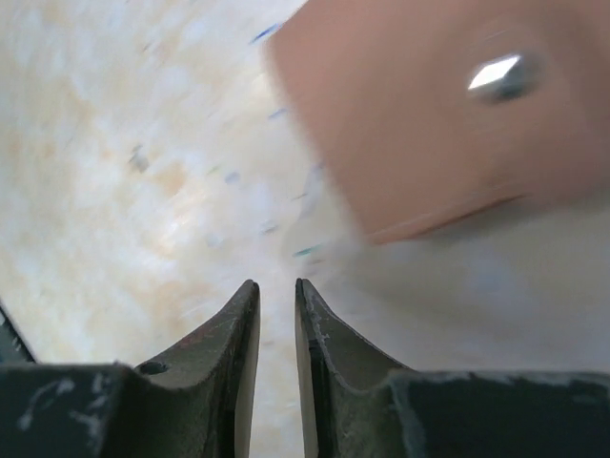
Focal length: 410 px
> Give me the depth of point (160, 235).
20.9 centimeters
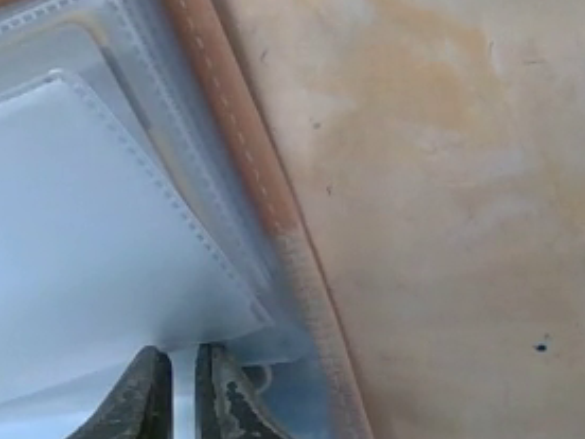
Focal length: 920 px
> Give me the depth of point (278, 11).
12.9 centimeters
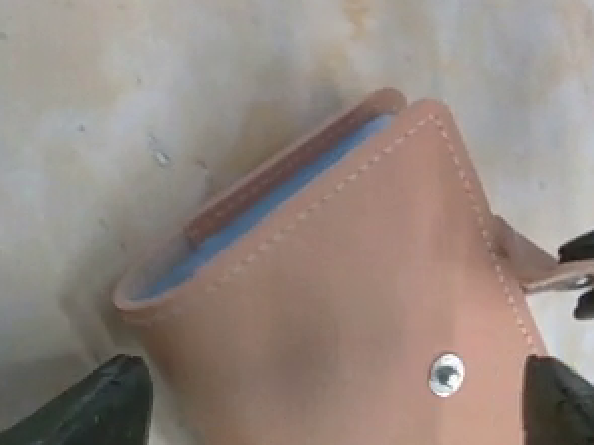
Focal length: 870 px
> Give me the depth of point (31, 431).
10.6 centimeters
